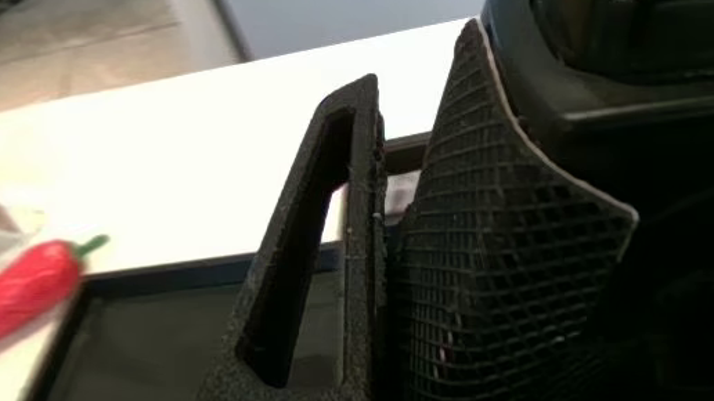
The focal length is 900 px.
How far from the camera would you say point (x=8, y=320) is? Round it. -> 49 cm
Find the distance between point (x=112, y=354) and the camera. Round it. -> 46 cm
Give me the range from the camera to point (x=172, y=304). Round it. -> 47 cm
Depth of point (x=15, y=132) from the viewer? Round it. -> 68 cm
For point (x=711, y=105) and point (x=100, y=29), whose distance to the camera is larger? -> point (x=100, y=29)
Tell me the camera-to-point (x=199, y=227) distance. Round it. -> 52 cm
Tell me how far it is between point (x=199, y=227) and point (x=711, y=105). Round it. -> 47 cm
